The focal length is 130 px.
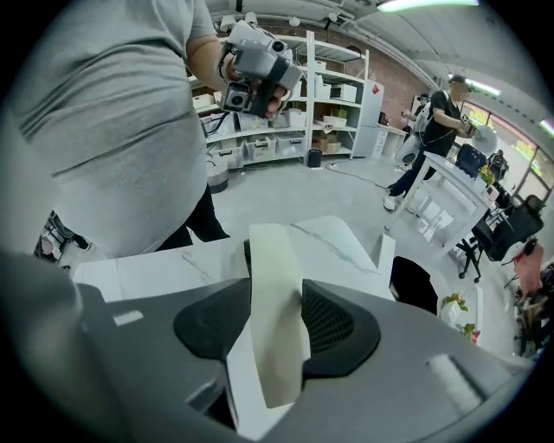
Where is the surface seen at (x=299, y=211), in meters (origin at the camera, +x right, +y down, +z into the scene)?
(0.222, -0.041, 1.326)

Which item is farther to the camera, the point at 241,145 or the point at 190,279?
the point at 241,145

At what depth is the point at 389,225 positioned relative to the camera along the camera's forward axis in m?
1.024

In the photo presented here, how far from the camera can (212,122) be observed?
1.373 metres

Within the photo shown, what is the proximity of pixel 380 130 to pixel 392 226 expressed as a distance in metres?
2.312

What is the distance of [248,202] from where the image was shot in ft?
4.800

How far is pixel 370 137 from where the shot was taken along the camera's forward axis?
2051mm

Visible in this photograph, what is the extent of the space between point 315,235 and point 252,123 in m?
1.921

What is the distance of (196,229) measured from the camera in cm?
70.9

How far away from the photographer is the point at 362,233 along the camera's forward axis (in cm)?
108.4

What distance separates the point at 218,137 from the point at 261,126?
61.7 cm

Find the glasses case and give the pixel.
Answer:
(277,333)

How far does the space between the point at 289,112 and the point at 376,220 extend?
69.08 inches

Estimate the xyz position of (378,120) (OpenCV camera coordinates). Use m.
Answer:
(2.423, -2.275, 2.214)

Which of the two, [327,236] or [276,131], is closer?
[327,236]

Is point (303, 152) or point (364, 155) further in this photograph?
point (364, 155)

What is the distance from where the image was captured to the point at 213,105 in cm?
122.4

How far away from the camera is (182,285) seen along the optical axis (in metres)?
0.141
